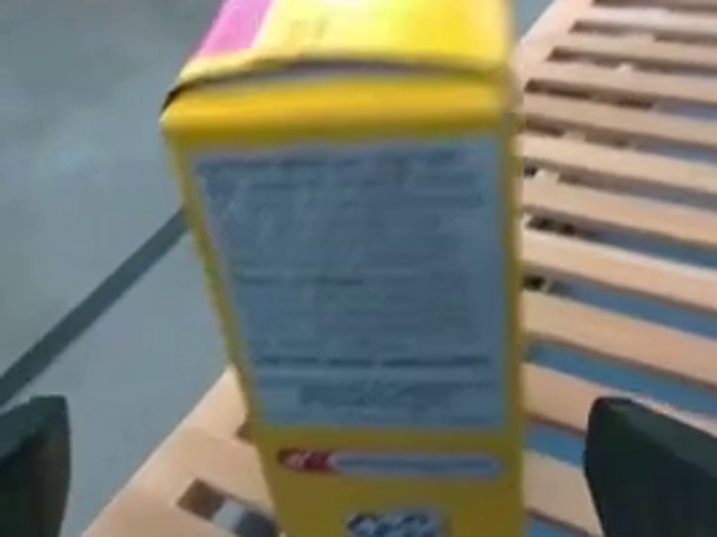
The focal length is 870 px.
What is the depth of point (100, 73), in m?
2.819
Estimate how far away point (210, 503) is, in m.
0.218
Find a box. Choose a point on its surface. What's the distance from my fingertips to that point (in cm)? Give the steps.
Where the fingertips would meet: at (332, 434), depth ~ 11.0 cm
Box: at (366, 248), depth ~ 11.3 cm
Ahead = object depth - fingertip depth = 11.3 - 11.0 = 0.3 cm
Right of the fingertips ~ 0.5 cm
Down from the fingertips ~ -2.3 cm
Total distance = sqrt(ahead**2 + right**2 + down**2) = sqrt(0.3**2 + 0.5**2 + (-2.3)**2) = 2.4 cm
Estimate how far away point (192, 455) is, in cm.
22.3
